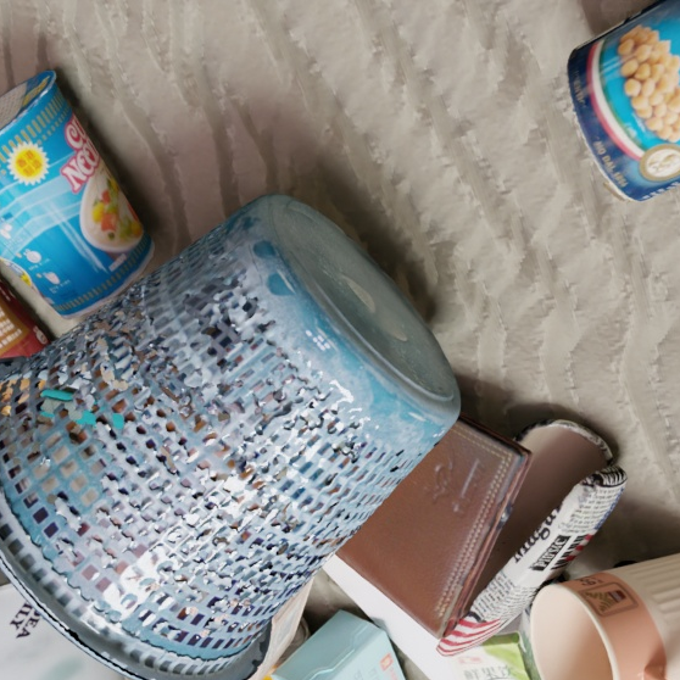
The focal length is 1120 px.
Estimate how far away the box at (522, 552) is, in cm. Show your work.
Opposite edges: (559, 419), (465, 651)
Physical span: about 14.8 cm
Span in the image = sqrt((559 - 465)^2 + (651 - 419)^2) = 250 px
Distance = focal length * physical span / span in the image = 1120 * 14.8 / 250 = 66.3 cm
